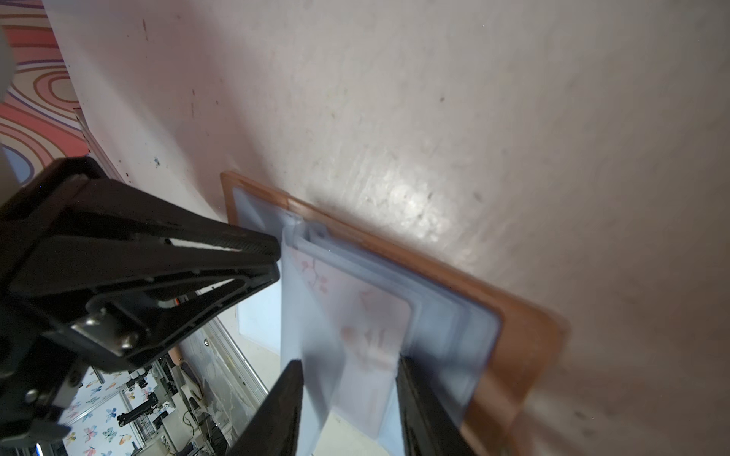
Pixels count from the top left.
In a per-half count of items, which half's total, right or left, does the tan leather-like card holder at (525, 356) not add to?
Left

A puck slides from the tan leather-like card holder at (525, 356) horizontally toward the left border of the image. Will it go over the image's central vertical line?
Yes

